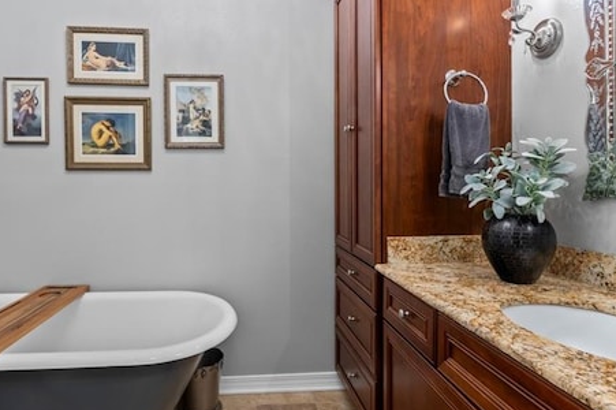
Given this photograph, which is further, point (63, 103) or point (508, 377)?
point (63, 103)

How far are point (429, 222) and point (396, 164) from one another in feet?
0.91

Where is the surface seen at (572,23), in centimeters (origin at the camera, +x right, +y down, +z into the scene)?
(96, -66, 154)

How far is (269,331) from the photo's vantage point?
237cm

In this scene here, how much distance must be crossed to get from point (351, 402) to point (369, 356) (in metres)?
0.51

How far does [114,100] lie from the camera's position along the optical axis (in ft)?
6.98

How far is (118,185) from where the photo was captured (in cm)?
218

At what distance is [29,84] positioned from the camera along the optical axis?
205cm

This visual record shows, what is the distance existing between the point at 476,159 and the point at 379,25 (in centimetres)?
65

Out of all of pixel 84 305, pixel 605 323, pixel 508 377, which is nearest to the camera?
pixel 508 377

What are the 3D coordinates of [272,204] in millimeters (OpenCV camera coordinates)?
(-217, -5, 2343)

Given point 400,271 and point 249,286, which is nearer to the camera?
point 400,271

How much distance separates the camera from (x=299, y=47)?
2.32m

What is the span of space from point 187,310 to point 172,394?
0.57 meters

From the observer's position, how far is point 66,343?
203 cm

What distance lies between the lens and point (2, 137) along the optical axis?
2052 mm

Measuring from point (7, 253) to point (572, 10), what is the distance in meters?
2.87

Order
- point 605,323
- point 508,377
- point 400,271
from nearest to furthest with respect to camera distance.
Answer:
point 508,377
point 605,323
point 400,271

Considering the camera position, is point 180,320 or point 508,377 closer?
point 508,377

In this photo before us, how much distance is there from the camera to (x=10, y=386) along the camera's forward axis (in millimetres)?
1353

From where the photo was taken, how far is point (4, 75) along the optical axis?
204 centimetres

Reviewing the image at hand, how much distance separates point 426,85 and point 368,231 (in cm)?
66

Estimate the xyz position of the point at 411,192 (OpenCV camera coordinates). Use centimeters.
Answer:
(42, -6, 170)
